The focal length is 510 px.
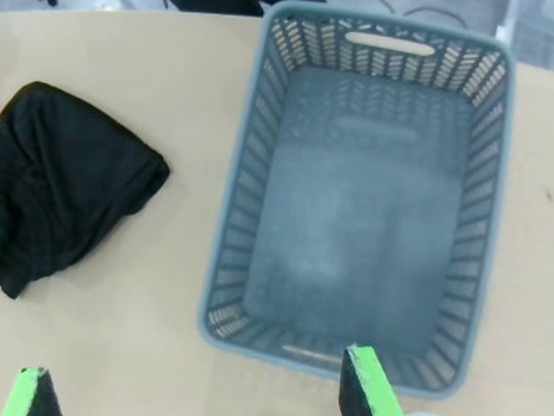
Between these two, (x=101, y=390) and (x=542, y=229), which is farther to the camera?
(x=101, y=390)

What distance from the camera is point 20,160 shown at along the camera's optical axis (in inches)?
21.39

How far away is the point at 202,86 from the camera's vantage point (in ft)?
1.84

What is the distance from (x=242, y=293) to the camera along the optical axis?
511mm

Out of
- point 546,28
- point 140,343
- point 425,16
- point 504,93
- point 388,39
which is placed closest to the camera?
point 504,93

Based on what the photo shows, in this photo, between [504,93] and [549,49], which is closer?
[504,93]

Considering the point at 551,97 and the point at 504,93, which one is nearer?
the point at 504,93

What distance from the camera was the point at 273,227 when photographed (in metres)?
0.53

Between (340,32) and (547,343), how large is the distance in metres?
0.38

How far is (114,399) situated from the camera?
53.4 cm

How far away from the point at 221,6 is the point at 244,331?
592mm

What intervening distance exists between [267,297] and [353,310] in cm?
8.9

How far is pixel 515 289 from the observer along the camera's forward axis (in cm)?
48.8

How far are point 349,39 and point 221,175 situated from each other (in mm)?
197

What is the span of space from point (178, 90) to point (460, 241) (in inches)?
13.62

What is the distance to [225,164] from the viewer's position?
547 millimetres

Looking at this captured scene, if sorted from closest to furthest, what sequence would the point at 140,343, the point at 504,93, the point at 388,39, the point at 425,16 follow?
the point at 504,93 → the point at 388,39 → the point at 140,343 → the point at 425,16

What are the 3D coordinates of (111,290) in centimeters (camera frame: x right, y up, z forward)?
(-18.6, -9.3, 54.9)

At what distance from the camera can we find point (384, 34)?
0.43 m

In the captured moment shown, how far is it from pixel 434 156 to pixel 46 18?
519 mm

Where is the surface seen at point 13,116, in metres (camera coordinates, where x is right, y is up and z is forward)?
(-0.315, 0.115, 0.552)

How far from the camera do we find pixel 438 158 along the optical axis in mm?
513

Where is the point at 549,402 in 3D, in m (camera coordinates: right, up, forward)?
(0.299, -0.201, 0.468)
